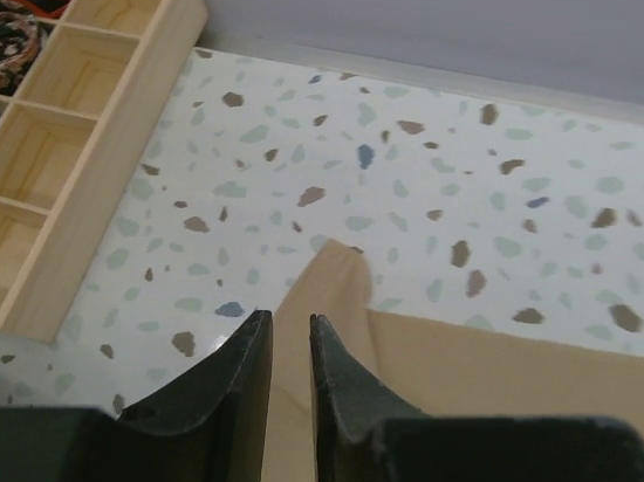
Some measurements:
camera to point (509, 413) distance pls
0.283 meters
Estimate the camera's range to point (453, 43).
0.370 meters
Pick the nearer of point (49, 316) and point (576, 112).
Point (49, 316)
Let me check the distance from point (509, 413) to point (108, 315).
0.281 meters
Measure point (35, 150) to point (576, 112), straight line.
0.426 meters
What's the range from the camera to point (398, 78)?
0.383 meters
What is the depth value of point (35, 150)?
0.352 meters
